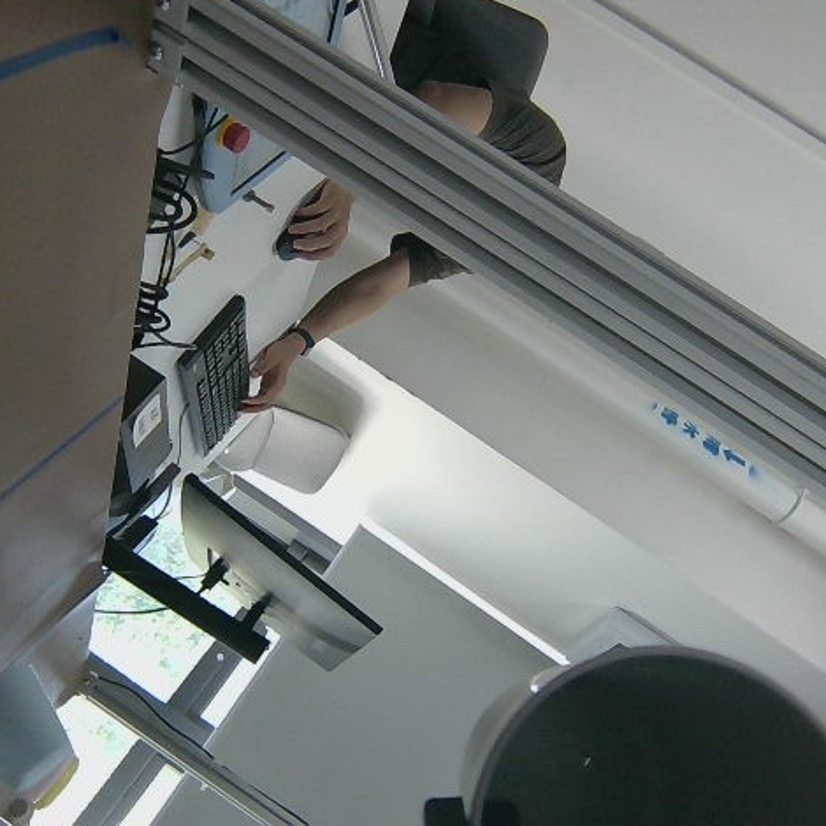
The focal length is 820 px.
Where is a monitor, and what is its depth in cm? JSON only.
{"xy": [315, 619], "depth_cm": 110.7}
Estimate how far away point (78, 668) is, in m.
1.277
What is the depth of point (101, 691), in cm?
132.9
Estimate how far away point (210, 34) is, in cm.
45.9
